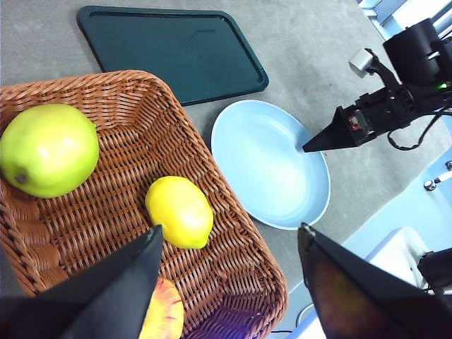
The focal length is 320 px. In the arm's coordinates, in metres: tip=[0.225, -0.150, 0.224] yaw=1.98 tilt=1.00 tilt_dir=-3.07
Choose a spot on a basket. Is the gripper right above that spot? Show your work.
Basket: at (233, 233)
Going straight down, the gripper lands at: (123, 312)
Gap right in the image ≈ 0.090 m
Gap up in the image ≈ 0.074 m
Image right, in the arm's axes = (cos(yaw), sin(yaw)) = (cos(1.98), sin(1.98)) = (-0.398, 0.917)
Image up, in the arm's axes = (-sin(yaw), cos(yaw)) = (-0.917, -0.398)
Move = gap right × image right + gap up × image up = 0.090 × (-0.398, 0.917) + 0.074 × (-0.917, -0.398) = (-0.104, 0.053) m
New position = tip + move = (0.225, -0.150) + (-0.104, 0.053) = (0.121, -0.097) m
Distance to move = √((-0.104)² + 0.053²) = 0.117 m
Lined up (within 0.02 m)? 0.117 ≥ 0.02, so no
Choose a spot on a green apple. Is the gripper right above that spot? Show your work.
Green apple: at (47, 150)
Going straight down, the gripper lands at: (123, 312)
Gap right in the image ≈ -0.092 m
Gap up in the image ≈ 0.098 m
Image right, in the arm's axes = (cos(yaw), sin(yaw)) = (cos(1.98), sin(1.98)) = (-0.398, 0.917)
Image up, in the arm's axes = (-sin(yaw), cos(yaw)) = (-0.917, -0.398)
Move = gap right × image right + gap up × image up = -0.092 × (-0.398, 0.917) + 0.098 × (-0.917, -0.398) = (-0.053, -0.123) m
New position = tip + move = (0.225, -0.150) + (-0.053, -0.123) = (0.172, -0.273) m
Distance to move = √((-0.053)² + (-0.123)²) = 0.134 m
Lined up (within 0.02 m)? 0.134 ≥ 0.02, so no
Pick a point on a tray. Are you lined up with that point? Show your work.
Tray: at (169, 50)
Going straight down, the gripper lands at: (123, 312)
Gap right in the image ≈ 0.002 m
Gap up in the image ≈ 0.349 m
Image right, in the arm's axes = (cos(yaw), sin(yaw)) = (cos(1.98), sin(1.98)) = (-0.398, 0.917)
Image up, in the arm's axes = (-sin(yaw), cos(yaw)) = (-0.917, -0.398)
Move = gap right × image right + gap up × image up = 0.002 × (-0.398, 0.917) + 0.349 × (-0.917, -0.398) = (-0.321, -0.137) m
New position = tip + move = (0.225, -0.150) + (-0.321, -0.137) = (-0.096, -0.287) m
Distance to move = √((-0.321)² + (-0.137)²) = 0.349 m
Lined up (within 0.02 m)? 0.349 ≥ 0.02, so no
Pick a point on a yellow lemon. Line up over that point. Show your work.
Yellow lemon: at (179, 211)
Going straight down, the gripper lands at: (123, 312)
Gap right in the image ≈ 0.024 m
Gap up in the image ≈ 0.077 m
Image right, in the arm's axes = (cos(yaw), sin(yaw)) = (cos(1.98), sin(1.98)) = (-0.398, 0.917)
Image up, in the arm's axes = (-sin(yaw), cos(yaw)) = (-0.917, -0.398)
Move = gap right × image right + gap up × image up = 0.024 × (-0.398, 0.917) + 0.077 × (-0.917, -0.398) = (-0.080, -0.009) m
New position = tip + move = (0.225, -0.150) + (-0.080, -0.009) = (0.145, -0.159) m
Distance to move = √((-0.080)² + (-0.009)²) = 0.081 m
Lined up before moving (within 0.02 m)? 0.081 ≥ 0.02, so no
